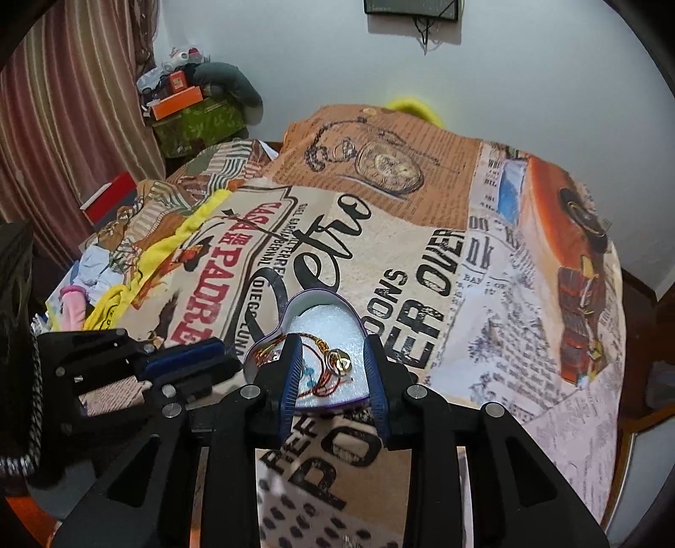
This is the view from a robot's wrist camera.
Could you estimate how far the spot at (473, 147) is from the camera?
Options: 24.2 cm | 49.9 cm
49.9 cm
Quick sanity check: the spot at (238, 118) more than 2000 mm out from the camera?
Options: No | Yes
No
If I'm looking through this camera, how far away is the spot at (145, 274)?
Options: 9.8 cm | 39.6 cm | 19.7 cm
39.6 cm
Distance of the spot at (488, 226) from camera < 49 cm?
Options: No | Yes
Yes
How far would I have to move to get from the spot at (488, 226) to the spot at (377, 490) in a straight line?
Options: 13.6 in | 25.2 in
13.6 in
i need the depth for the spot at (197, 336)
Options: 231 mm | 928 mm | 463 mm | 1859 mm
231 mm
